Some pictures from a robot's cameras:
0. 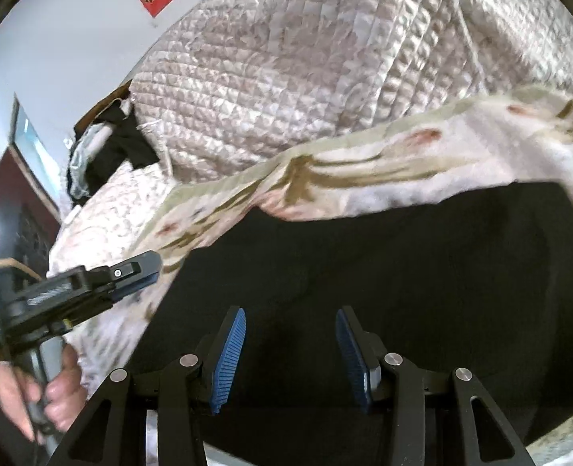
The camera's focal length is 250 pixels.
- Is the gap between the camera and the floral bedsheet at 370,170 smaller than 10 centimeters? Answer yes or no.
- No
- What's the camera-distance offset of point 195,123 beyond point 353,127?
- The gap is 9.4 centimeters.
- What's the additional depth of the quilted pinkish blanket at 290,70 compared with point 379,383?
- About 35.7 centimeters.
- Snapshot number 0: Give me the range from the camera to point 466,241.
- The depth is 13.5 centimeters.
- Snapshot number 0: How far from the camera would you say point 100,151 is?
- Looks like 54.6 centimeters.
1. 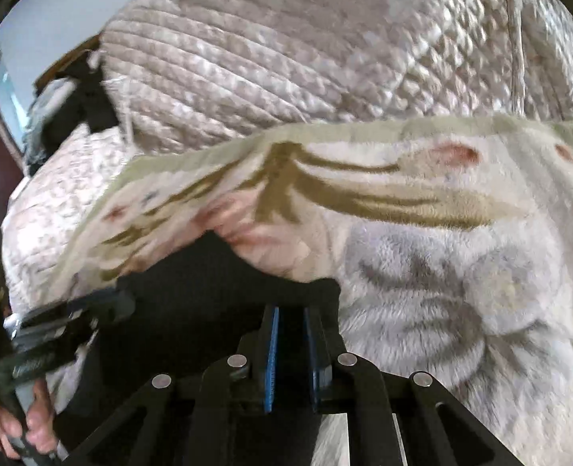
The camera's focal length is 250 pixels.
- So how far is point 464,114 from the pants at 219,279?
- They're about 39.7 centimeters apart.
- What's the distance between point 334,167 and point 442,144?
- approx 12.9 centimeters
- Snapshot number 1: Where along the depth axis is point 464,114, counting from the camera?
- That's 26.9 centimeters.
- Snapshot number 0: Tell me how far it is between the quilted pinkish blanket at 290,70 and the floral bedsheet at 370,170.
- My estimate is 29.9 centimeters.
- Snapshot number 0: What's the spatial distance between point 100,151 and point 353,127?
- About 68.7 centimeters apart.
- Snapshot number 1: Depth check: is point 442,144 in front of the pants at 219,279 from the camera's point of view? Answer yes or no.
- No
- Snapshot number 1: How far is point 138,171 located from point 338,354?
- Roughly 50.9 centimeters.
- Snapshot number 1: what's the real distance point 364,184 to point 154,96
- 45.3 centimeters or so.
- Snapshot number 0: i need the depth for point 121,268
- 14.6 centimeters, roughly.
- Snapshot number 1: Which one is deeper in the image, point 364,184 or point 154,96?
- Point 154,96 is the farther one.
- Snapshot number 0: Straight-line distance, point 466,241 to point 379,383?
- About 12.4 centimeters, straight-line.
